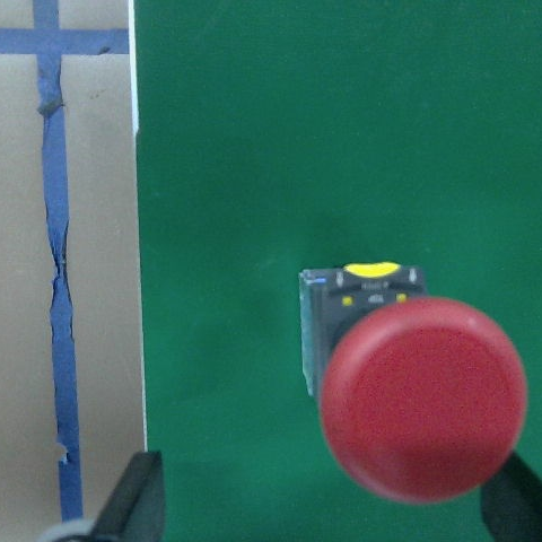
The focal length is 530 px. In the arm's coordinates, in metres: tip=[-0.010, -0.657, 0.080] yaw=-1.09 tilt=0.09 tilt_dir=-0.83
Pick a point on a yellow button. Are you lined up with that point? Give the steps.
Yellow button: at (361, 270)
Where the gripper would land: (313, 446)
Error right in the picture ≈ 0.011 m
Error up in the picture ≈ 0.058 m
Picture right, in the arm's axes = (cos(yaw), sin(yaw)) = (cos(-1.09), sin(-1.09)) = (0.462, -0.887)
Picture up, in the arm's axes = (-sin(yaw), cos(yaw)) = (0.887, 0.462)
Move = error right × picture right + error up × picture up = 0.011 × (0.462, -0.887) + 0.058 × (0.887, 0.462) = (0.057, 0.017) m
New position = tip + move = (-0.010, -0.657) + (0.057, 0.017) = (0.047, -0.640) m
Length of the move = √(0.057² + 0.017²) = 0.059 m
Lined up (within 0.02 m)? 0.059 ≥ 0.02, so no
